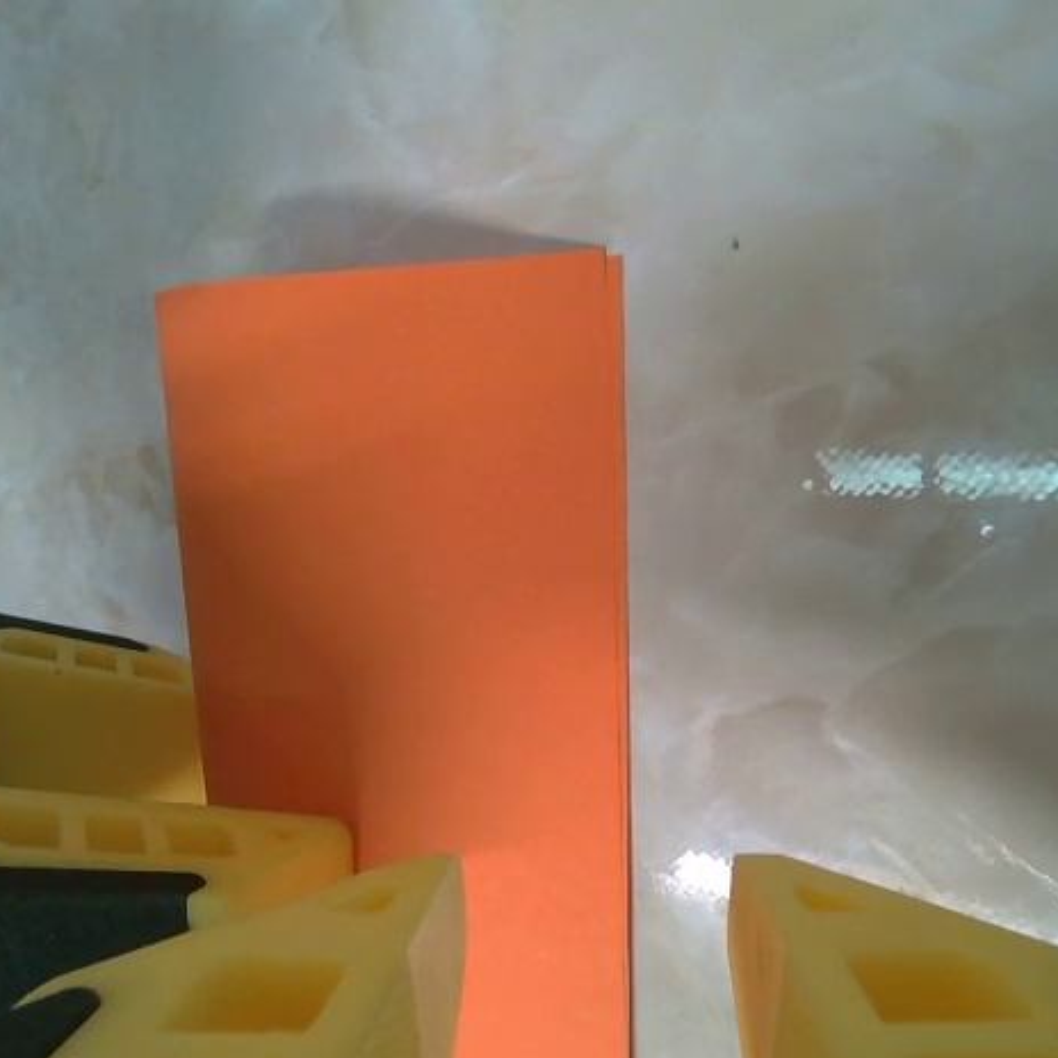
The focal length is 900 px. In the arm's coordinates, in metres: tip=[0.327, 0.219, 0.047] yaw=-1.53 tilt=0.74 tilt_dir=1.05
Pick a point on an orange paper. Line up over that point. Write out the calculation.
Orange paper: pixel (397, 438)
Going straight down, the gripper lands at: (762, 796)
Gap right in the picture ≈ -0.045 m
Gap up in the picture ≈ 0.049 m
Picture right, in the arm's axes = (cos(yaw), sin(yaw)) = (cos(-1.53), sin(-1.53)) = (0.041, -0.999)
Picture up, in the arm's axes = (-sin(yaw), cos(yaw)) = (0.999, 0.041)
Move = gap right · picture right + gap up · picture up = -0.045 · (0.041, -0.999) + 0.049 · (0.999, 0.041) = (0.047, 0.047) m
Target = tip + move = (0.327, 0.219) + (0.047, 0.047) = (0.374, 0.266) m
Distance to move = √(0.047² + 0.047²) = 0.066 m
Already lined up (within 0.02 m)? 0.066 ≥ 0.02, so no
